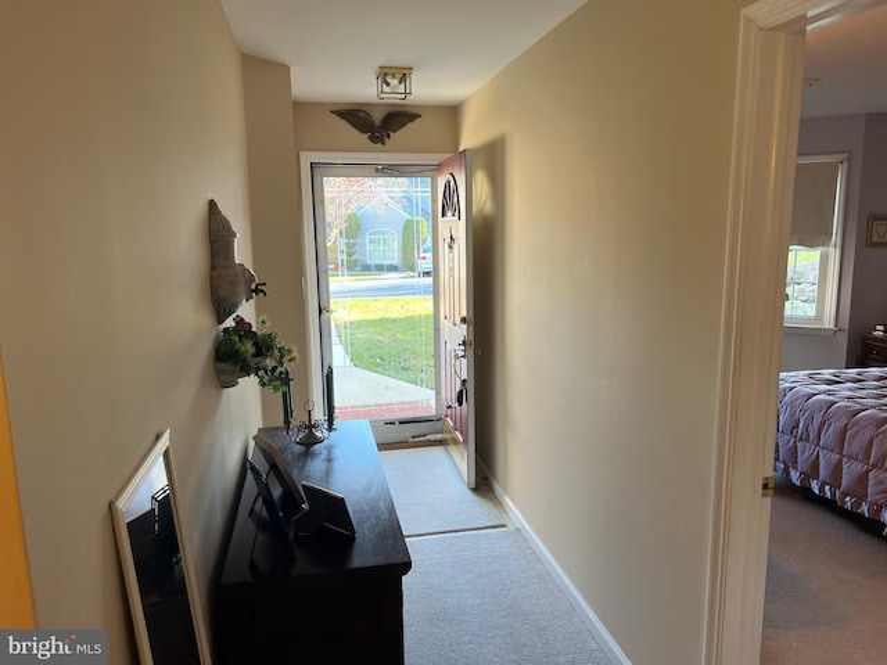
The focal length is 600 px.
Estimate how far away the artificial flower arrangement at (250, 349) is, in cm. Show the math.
Edges: (213, 353), (297, 354)
Real span ≈ 28.3 cm
Span in the image = sqrt((297 - 213)^2 + (354 - 353)^2) = 84 px
Depth = focal length * real span / span in the image = 600 * 28.3 / 84 = 202.1 cm
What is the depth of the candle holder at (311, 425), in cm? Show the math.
Edges: (305, 401), (327, 438)
Real span ≈ 18.2 cm
Span in the image = sqrt((327 - 305)^2 + (438 - 401)^2) = 43 px
Depth = focal length * real span / span in the image = 600 * 18.2 / 43 = 254.0 cm
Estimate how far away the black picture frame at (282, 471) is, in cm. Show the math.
Edges: (258, 433), (302, 509)
Real span ≈ 26.0 cm
Span in the image = sqrt((302 - 258)^2 + (509 - 433)^2) = 88 px
Depth = focal length * real span / span in the image = 600 * 26.0 / 88 = 177.3 cm
